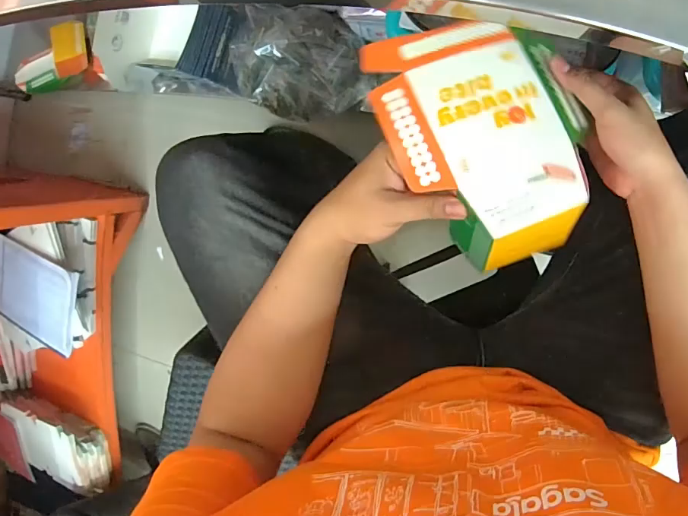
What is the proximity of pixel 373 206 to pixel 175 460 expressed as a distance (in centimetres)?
29.2

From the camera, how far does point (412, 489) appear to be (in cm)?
28.1

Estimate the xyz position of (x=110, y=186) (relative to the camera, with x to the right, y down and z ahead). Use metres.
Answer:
(-0.697, -0.198, 1.248)

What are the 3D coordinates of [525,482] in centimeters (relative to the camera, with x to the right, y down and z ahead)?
(11.7, 15.4, 27.0)

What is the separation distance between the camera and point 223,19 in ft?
2.879

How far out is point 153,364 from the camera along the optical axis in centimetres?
130.1

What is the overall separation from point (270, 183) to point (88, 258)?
540 millimetres

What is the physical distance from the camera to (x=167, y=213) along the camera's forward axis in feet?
1.702

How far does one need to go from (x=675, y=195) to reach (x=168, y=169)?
20.51 inches

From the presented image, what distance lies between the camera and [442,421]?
1.210 ft

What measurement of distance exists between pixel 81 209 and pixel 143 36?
60.2cm

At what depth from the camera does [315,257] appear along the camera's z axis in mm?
407

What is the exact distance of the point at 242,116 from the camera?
1.273 m

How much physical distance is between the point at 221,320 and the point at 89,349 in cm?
77.8

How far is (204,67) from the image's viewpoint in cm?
90.7

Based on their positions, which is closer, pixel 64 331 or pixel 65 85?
pixel 64 331

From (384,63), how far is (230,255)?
0.258 m

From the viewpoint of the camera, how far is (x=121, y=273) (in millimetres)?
1147

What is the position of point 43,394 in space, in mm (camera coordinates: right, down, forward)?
(-922, 428, 1161)
